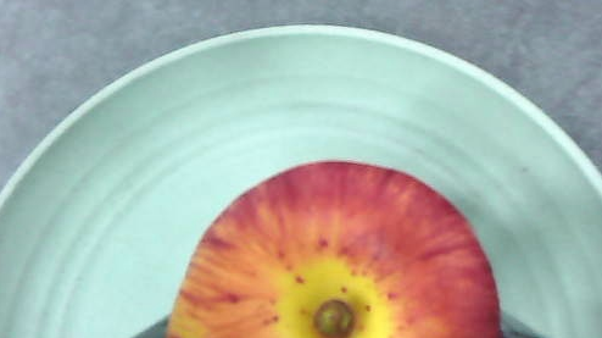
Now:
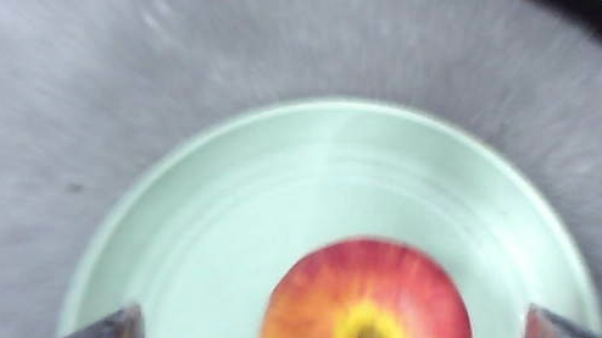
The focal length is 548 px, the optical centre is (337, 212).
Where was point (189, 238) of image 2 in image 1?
[114, 214]
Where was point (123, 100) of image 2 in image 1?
[29, 40]
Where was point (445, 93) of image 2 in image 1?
[441, 15]
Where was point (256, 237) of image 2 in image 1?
[201, 210]
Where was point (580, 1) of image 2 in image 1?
out of view
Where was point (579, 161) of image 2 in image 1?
out of view
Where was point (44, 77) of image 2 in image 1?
out of view
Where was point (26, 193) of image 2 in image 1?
out of view
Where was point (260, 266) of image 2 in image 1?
hidden
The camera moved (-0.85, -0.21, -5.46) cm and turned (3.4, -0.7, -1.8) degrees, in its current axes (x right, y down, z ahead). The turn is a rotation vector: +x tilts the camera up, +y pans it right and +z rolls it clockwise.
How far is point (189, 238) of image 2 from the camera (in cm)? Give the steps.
Match in image 1: (114, 214)
Lens distortion: small
With the camera's turn undone = (114, 214) rotated by (-3.4, 0.7, 1.8) degrees = (121, 240)
Shift in x = 121 - 189 = -68 px
Pixels from centre = 121 - 337 = -216 px
Depth = (focal length * move right - pixels from centre * move ahead) / shift = (548 * (-0.85) - (-216) * (-5.46)) / (-68) = (-465.8 - 1179.36) / (-68) = -1645.16 / (-68) = 24.2 cm
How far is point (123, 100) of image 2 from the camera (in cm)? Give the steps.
Match in image 1: (29, 40)
Lens distortion: small
With the camera's turn undone = (29, 40) rotated by (-3.4, 0.7, 1.8) degrees = (48, 67)
Shift in x = 48 - 123 = -75 px
Pixels from centre = 48 - 337 = -289 px
Depth = (focal length * move right - pixels from centre * move ahead) / shift = (548 * (-0.85) - (-289) * (-5.46)) / (-75) = (-465.8 - 1577.94) / (-75) = -2043.74 / (-75) = 27.2 cm
